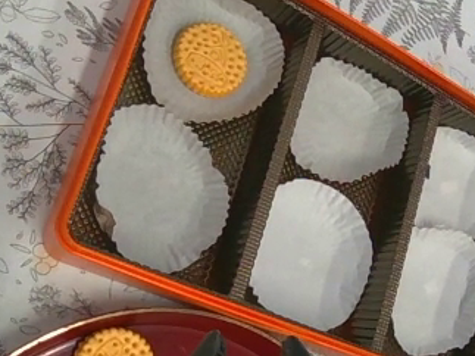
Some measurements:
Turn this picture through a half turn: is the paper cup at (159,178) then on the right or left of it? right
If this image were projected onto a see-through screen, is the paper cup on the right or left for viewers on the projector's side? left
